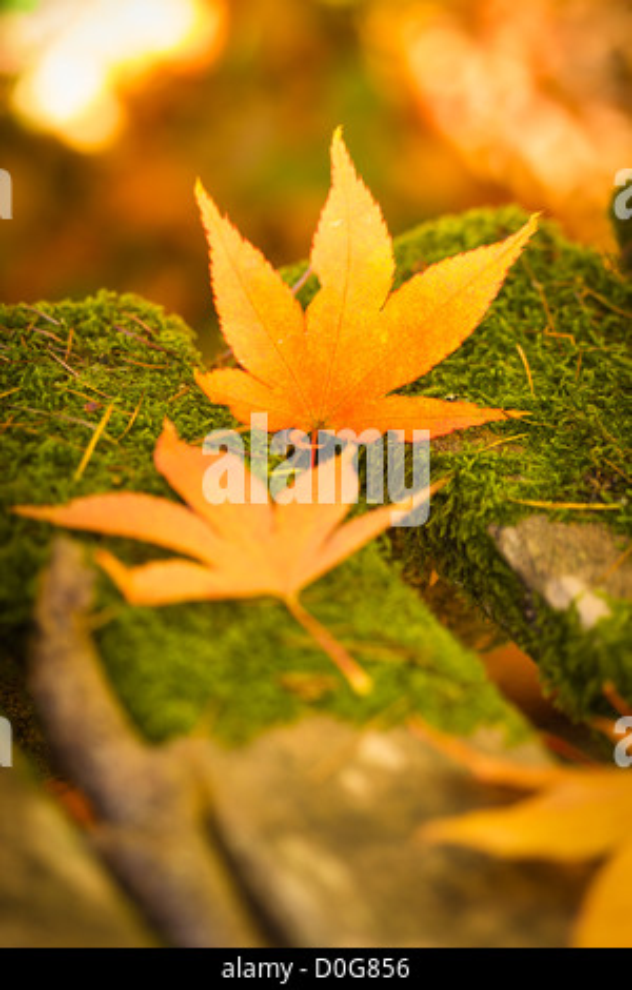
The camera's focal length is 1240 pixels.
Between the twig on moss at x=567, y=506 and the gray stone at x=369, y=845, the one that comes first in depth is the gray stone.
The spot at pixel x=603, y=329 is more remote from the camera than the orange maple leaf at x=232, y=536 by 0.076 m.
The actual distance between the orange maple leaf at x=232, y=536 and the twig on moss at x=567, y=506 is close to 0.071 m.
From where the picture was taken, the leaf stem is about 0.208 m away.
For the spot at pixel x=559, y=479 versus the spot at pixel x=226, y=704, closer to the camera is the spot at pixel x=226, y=704.
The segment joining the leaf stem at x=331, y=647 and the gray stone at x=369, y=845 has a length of 0.035 m.
